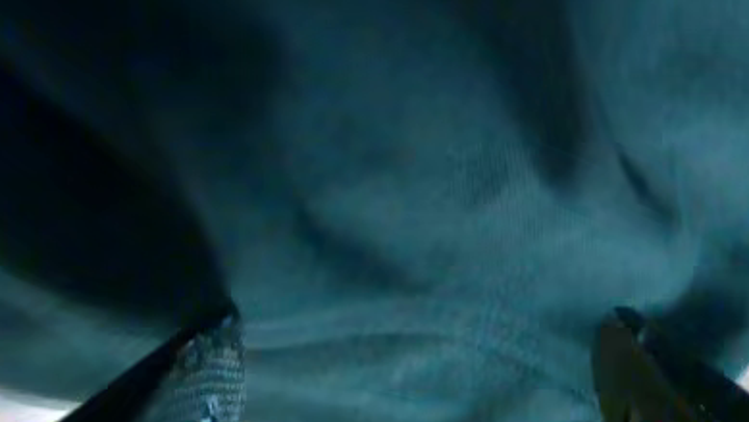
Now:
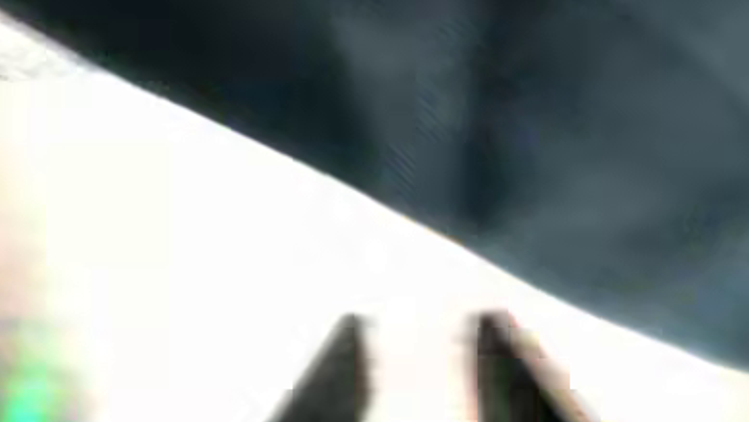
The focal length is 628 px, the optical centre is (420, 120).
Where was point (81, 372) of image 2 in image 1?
out of view
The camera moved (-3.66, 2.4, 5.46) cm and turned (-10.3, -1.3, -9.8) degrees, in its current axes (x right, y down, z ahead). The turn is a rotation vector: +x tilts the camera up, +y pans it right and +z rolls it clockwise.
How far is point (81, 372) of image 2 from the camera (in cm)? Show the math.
In image 1: out of view, so can't triangulate
Depth by eye ≈ 13.2 cm
